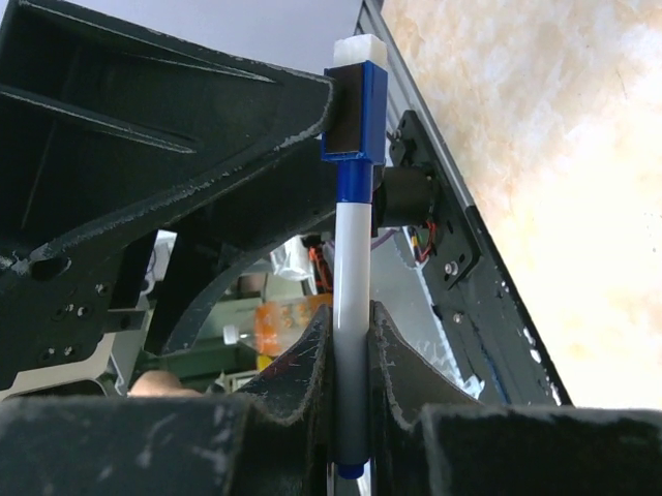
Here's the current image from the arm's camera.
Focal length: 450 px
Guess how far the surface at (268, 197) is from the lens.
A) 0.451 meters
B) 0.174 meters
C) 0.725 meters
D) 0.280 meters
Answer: B) 0.174 meters
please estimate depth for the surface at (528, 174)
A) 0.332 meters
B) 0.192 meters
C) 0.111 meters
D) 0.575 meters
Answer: A) 0.332 meters
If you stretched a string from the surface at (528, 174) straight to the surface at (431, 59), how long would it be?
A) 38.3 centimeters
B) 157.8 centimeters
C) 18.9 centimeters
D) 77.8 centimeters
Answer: C) 18.9 centimeters
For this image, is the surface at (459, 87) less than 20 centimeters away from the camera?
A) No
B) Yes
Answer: A) No
